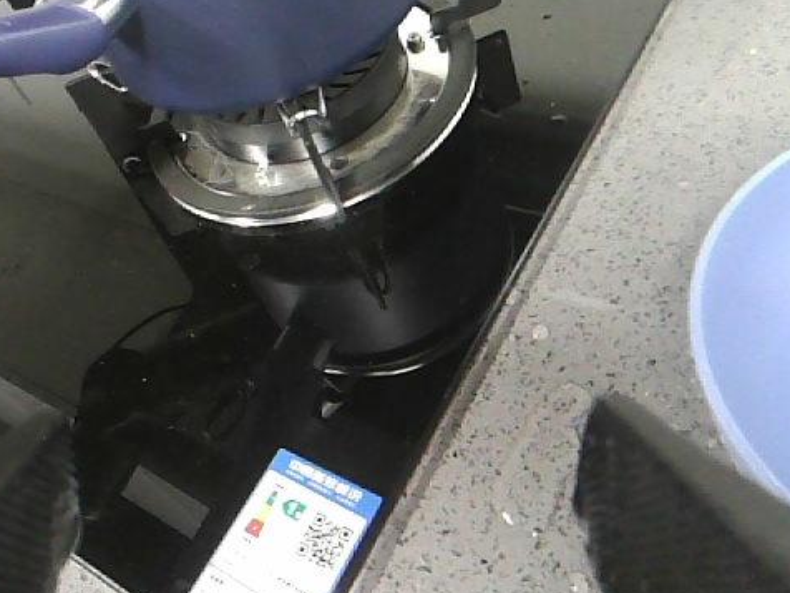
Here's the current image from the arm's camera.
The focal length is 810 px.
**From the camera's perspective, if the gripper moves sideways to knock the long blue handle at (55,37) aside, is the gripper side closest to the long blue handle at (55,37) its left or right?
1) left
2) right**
1

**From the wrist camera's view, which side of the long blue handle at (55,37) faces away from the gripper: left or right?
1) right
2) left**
2

